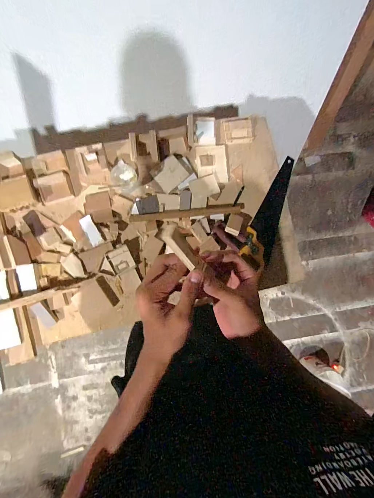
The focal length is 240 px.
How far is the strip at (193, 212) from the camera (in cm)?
69.4
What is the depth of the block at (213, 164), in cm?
71.2
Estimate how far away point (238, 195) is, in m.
0.71
